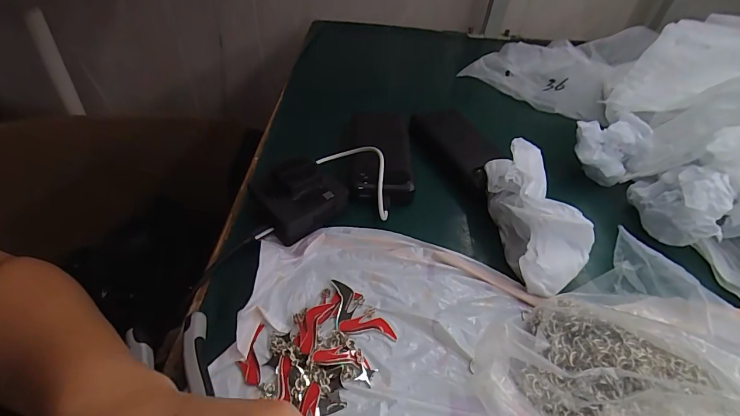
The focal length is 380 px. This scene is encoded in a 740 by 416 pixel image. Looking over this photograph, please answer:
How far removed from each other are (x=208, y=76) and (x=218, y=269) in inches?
33.97

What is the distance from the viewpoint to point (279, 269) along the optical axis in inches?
12.65

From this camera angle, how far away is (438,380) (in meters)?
0.285

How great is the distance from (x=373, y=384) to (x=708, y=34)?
0.557 metres

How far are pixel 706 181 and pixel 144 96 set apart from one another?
103.7 cm

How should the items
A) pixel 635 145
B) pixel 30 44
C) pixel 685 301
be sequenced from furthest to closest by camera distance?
1. pixel 30 44
2. pixel 635 145
3. pixel 685 301

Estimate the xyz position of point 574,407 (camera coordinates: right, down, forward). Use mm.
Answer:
(142, 139, 263)

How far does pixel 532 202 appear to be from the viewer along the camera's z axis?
333mm

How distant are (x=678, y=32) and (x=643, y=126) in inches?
5.77

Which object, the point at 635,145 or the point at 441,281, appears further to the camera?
the point at 635,145

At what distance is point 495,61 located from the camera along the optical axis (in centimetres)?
65.8

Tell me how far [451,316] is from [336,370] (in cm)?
10.6

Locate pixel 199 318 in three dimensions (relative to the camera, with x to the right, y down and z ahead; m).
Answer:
(-0.129, 0.084, 0.285)

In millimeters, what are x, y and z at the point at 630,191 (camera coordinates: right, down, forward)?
(293, -19, 424)

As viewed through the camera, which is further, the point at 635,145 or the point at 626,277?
the point at 635,145

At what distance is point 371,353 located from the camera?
0.972 ft

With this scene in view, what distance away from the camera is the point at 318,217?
362 mm

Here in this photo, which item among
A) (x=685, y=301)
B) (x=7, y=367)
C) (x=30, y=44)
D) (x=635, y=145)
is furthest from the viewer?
(x=30, y=44)

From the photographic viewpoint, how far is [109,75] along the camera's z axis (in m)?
0.895

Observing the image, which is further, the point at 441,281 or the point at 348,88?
the point at 348,88

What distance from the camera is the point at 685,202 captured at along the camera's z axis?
343mm

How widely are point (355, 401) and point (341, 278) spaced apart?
102 mm

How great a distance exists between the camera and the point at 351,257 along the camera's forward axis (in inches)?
14.08
